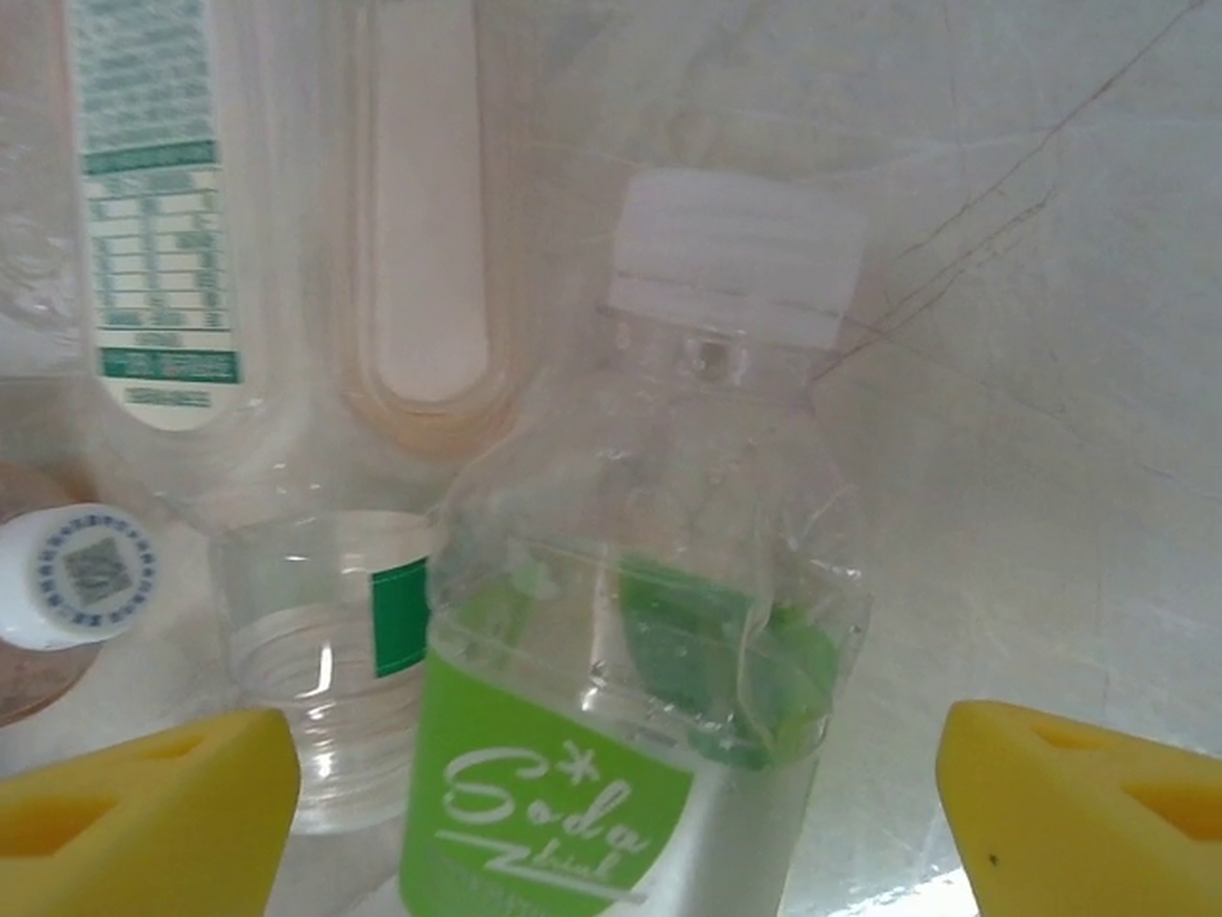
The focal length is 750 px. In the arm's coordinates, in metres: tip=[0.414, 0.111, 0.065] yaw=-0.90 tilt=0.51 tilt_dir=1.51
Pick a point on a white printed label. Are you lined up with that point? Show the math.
White printed label: at (161, 211)
Where the gripper would land: (614, 744)
Error right in the image ≈ -0.061 m
Error up in the image ≈ 0.068 m
Image right, in the arm's axes = (cos(yaw), sin(yaw)) = (cos(-0.90), sin(-0.90)) = (0.622, -0.783)
Image up, in the arm's axes = (-sin(yaw), cos(yaw)) = (0.783, 0.622)
Move = error right * image right + error up * image up = -0.061 * (0.622, -0.783) + 0.068 * (0.783, 0.622) = (0.015, 0.090) m
New position = tip + move = (0.414, 0.111) + (0.015, 0.090) = (0.429, 0.201) m
Length of the move = sqrt(0.015^2 + 0.090^2) = 0.091 m
Lined up (within 0.02 m)? 0.091 >= 0.02, so no
